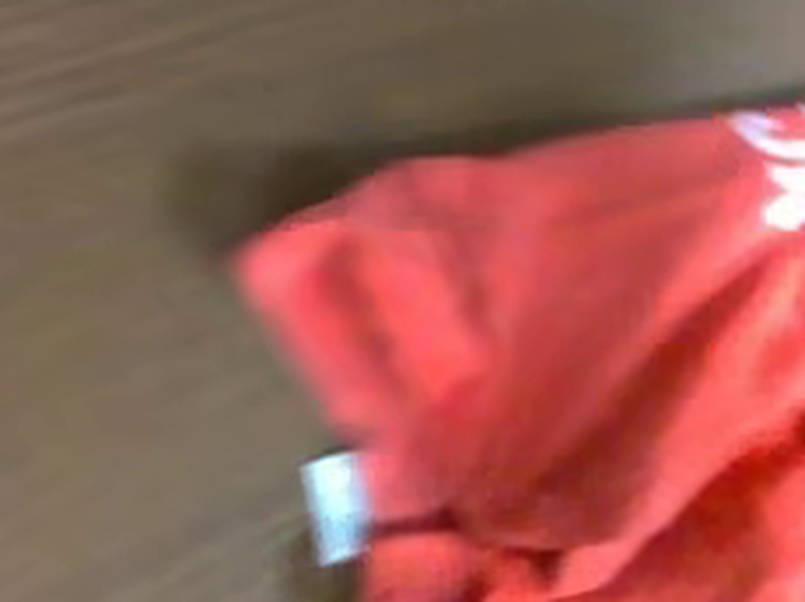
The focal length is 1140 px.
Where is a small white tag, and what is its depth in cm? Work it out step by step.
Location: (330, 470)
Opposite edges: (327, 455), (347, 558)
Apparent size = √((347 - 327)² + (558 - 455)²) = 105 px
Real size ≈ 3.4 cm
Distance from the camera = focal length × real size / apparent size = 1140 × 3.4 / 105 = 36.9 cm
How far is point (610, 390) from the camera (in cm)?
36.5
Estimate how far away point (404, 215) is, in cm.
33.8
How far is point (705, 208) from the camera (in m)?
0.38
